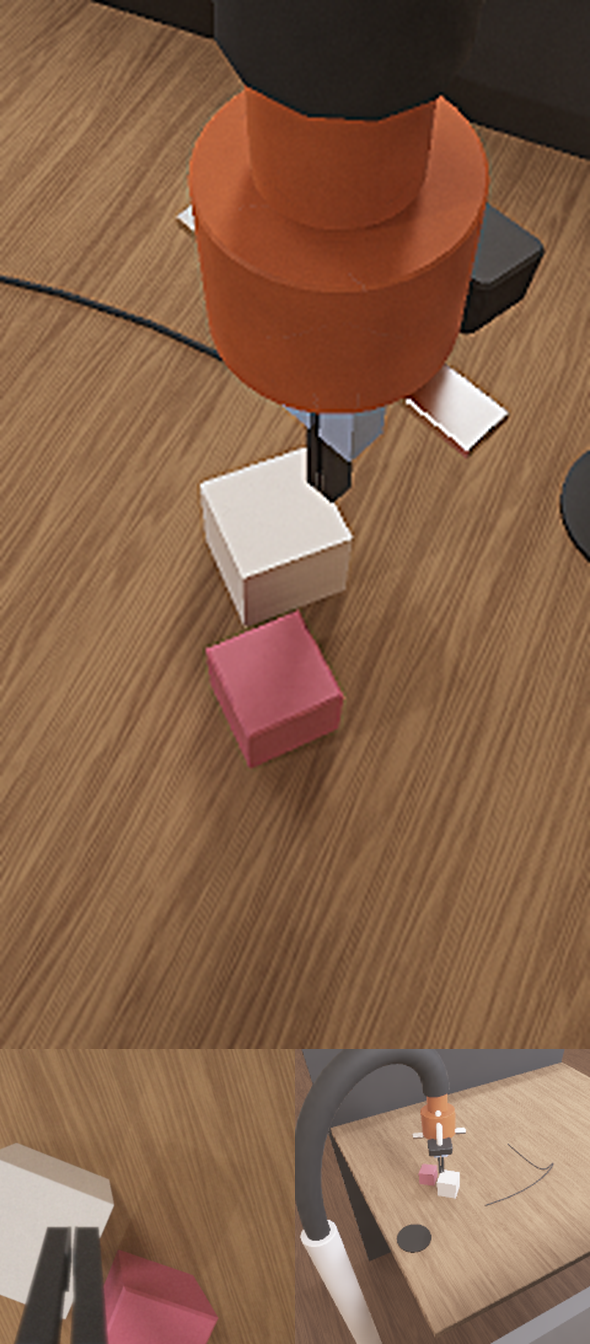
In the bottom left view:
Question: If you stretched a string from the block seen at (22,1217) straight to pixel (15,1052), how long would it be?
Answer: 9.1cm or so.

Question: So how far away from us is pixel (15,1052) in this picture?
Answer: The camera is 17.0cm from pixel (15,1052).

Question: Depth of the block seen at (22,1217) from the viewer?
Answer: 13.7cm from the camera.

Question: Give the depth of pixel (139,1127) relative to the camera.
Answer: Maybe 18.9cm.

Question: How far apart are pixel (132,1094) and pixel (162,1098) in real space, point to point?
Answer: About 1.6cm.

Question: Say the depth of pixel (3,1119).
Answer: 17.7cm, roughly.

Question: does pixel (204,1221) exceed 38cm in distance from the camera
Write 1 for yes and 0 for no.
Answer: 0

